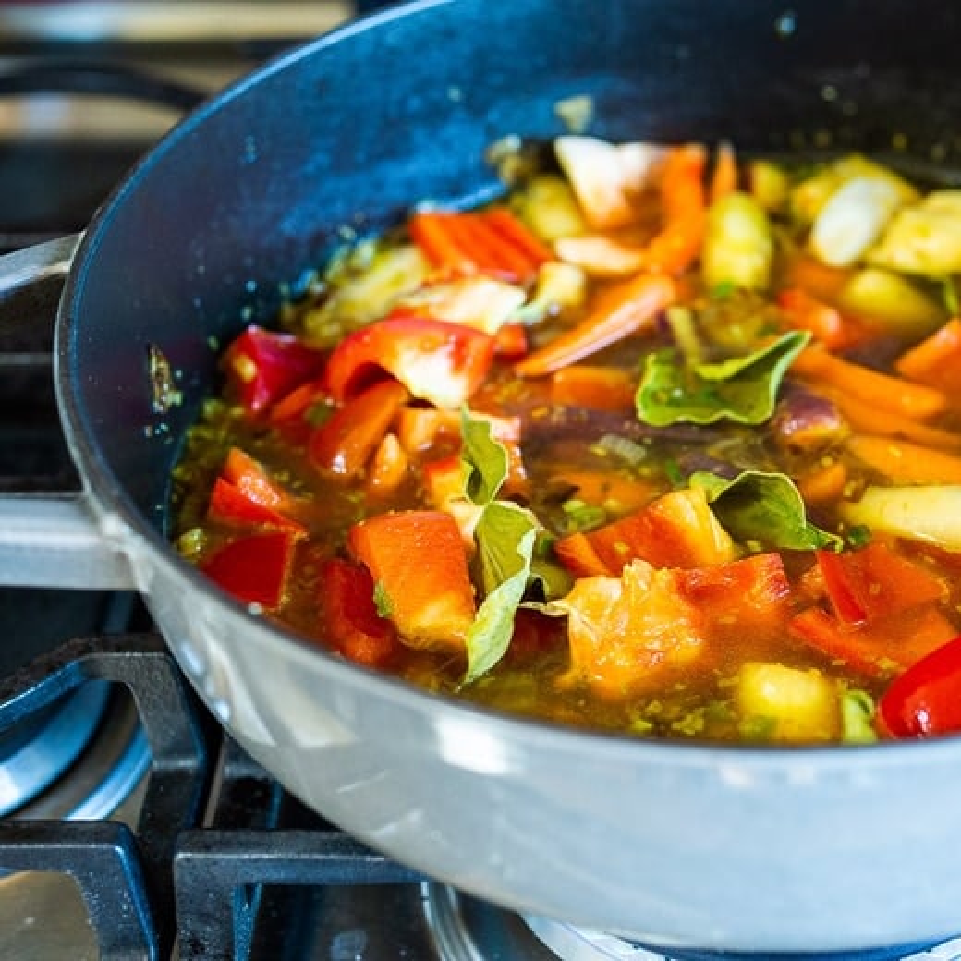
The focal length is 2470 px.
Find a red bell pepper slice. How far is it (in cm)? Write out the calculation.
Pixel: (413, 359)
Edge pixels: (326, 363), (490, 357)
Span in pixels = sqrt((490 - 326)**2 + (363 - 357)**2) = 164 px
Actual span ~ 3.6 cm
Distance = focal length * actual span / span in pixels = 2470 * 3.6 / 164 = 54.2 cm
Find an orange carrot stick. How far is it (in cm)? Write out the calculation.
Pixel: (869, 385)
Edge pixels: (795, 359), (943, 409)
Span in pixels = sqrt((943 - 795)**2 + (409 - 359)**2) = 156 px
Actual span ~ 3.5 cm
Distance = focal length * actual span / span in pixels = 2470 * 3.5 / 156 = 55.4 cm
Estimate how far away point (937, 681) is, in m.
0.450
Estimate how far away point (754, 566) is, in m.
0.489
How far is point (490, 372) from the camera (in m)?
0.560
